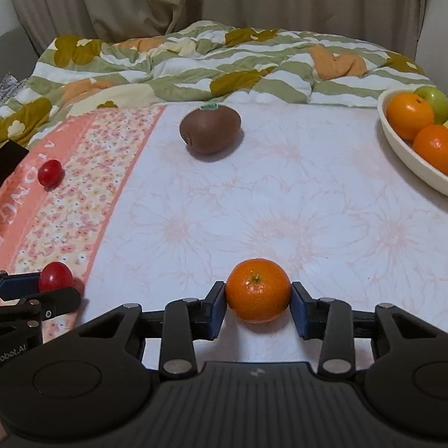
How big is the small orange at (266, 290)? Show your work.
Physical size ≈ 3.2 cm
Edge pixels: (225, 290), (290, 290)
Size in the image = 290 − 225 = 65 px
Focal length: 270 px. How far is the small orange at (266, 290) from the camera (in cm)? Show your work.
Depth = focal length × physical size / size in the image = 270 × 3.2 / 65 = 13.3 cm
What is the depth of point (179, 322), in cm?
8.1
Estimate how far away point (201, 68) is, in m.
0.733
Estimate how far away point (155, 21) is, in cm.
100.1
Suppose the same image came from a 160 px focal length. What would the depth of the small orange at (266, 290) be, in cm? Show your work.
Depth = focal length × physical size / size in the image = 160 × 3.2 / 65 = 7.9 cm
